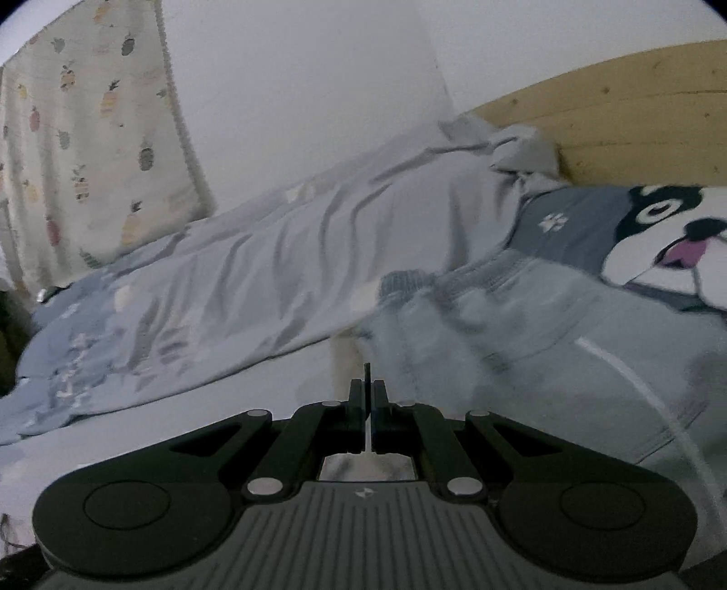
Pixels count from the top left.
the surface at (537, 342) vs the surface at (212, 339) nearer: surface at (537, 342)
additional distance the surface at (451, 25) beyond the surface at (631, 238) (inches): 22.6
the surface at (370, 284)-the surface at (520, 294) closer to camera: surface at (520, 294)
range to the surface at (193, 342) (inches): 25.9
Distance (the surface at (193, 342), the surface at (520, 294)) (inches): 24.8
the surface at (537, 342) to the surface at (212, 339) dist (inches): 24.2
